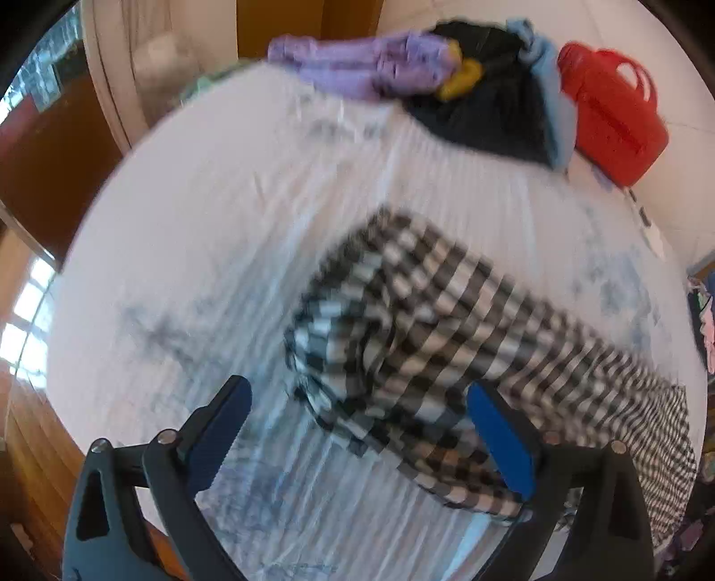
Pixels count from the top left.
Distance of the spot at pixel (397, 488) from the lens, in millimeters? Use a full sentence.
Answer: The depth of the spot at pixel (397, 488) is 138 mm.
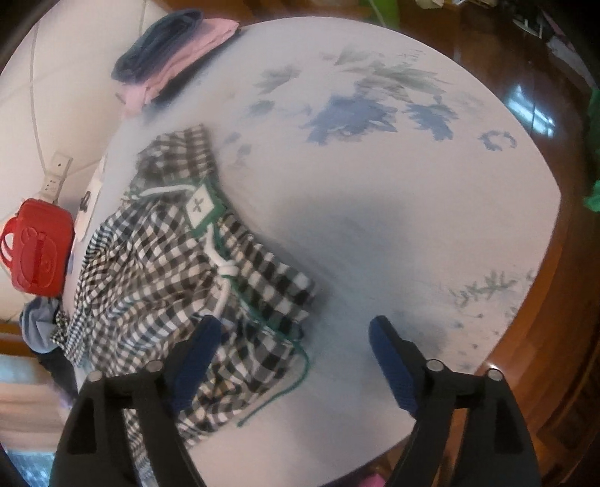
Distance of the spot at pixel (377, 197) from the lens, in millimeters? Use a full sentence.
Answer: The depth of the spot at pixel (377, 197) is 149 mm.
